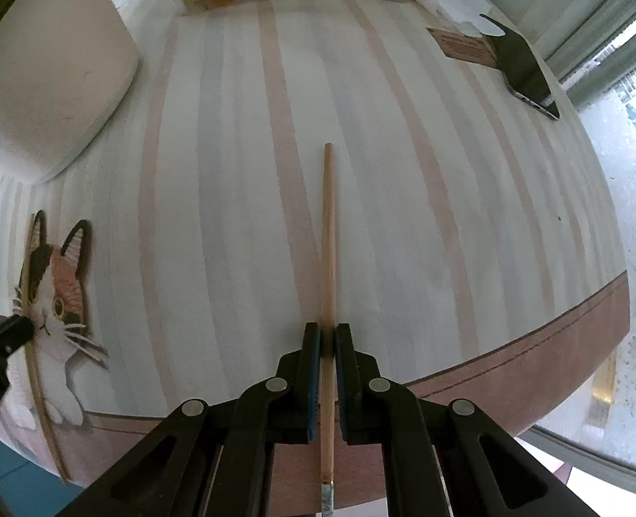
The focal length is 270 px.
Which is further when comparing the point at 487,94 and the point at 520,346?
the point at 487,94

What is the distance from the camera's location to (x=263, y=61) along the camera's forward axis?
6.04 inches

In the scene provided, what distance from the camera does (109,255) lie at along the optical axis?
0.127m

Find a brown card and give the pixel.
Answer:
[465,46]

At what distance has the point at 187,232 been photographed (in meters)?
0.132

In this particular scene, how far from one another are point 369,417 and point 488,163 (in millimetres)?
175

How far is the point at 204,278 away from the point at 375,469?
0.145 m

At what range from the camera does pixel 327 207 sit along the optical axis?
0.136 metres

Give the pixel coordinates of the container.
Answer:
(43,73)

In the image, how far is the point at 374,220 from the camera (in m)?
0.139

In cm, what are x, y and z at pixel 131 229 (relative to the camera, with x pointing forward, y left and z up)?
(13.1, 11.0, 1.7)

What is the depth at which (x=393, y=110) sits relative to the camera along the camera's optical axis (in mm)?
152

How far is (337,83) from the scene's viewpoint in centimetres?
15.3

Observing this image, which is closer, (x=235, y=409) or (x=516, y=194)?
(x=235, y=409)

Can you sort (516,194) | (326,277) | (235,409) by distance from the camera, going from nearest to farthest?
(235,409)
(326,277)
(516,194)

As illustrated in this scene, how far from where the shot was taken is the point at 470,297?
13.7 cm

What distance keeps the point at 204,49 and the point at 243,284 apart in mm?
191

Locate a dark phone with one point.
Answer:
(526, 73)

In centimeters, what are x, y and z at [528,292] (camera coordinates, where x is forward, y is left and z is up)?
(14.0, -14.2, -2.3)

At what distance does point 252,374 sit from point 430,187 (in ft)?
0.467
